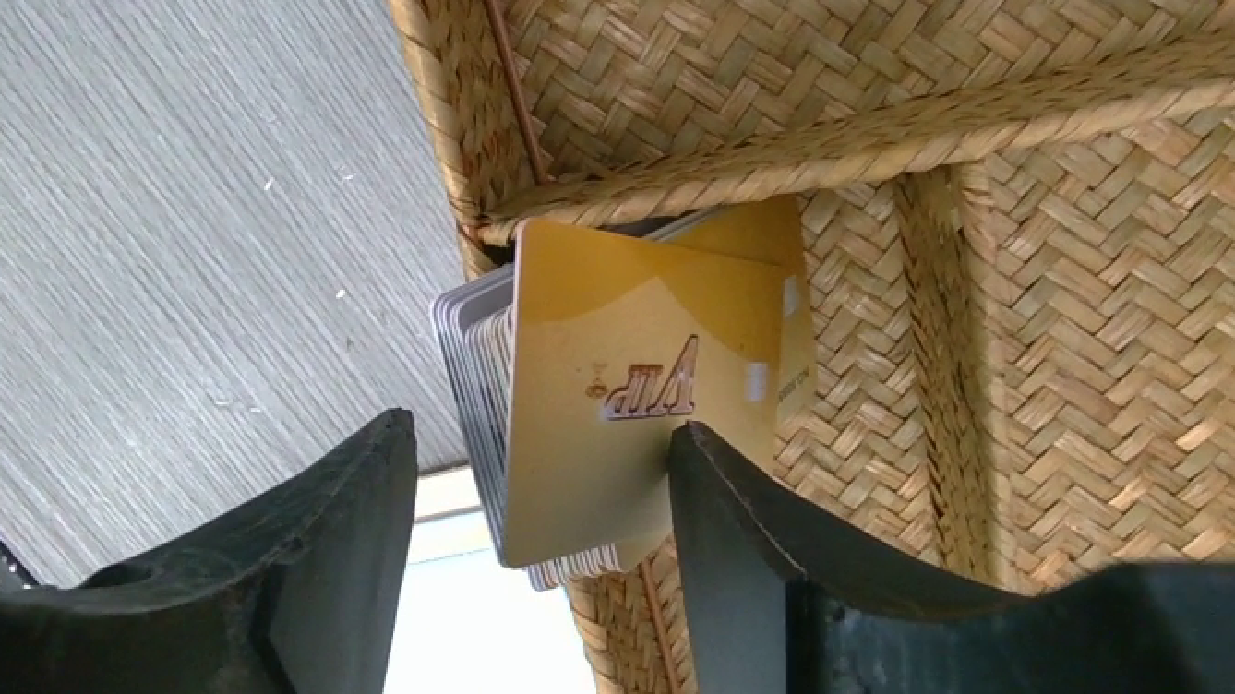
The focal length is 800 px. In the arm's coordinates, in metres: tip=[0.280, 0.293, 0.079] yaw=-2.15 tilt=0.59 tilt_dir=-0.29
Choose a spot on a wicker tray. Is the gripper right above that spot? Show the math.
Wicker tray: at (1064, 299)
Going straight down, the gripper lands at: (540, 429)
Error right in the image ≈ 0.112 m
Error up in the image ≈ 0.013 m
Image right, in the arm's axes = (cos(yaw), sin(yaw)) = (cos(-2.15), sin(-2.15)) = (-0.547, -0.837)
Image up, in the arm's axes = (-sin(yaw), cos(yaw)) = (0.837, -0.547)
Move = error right × image right + error up × image up = 0.112 × (-0.547, -0.837) + 0.013 × (0.837, -0.547) = (-0.050, -0.101) m
Goal = tip + move = (0.280, 0.293) + (-0.050, -0.101) = (0.230, 0.192) m
Distance to move = √((-0.050)² + (-0.101)²) = 0.113 m
Lined up (within 0.02 m)? 0.113 ≥ 0.02, so no
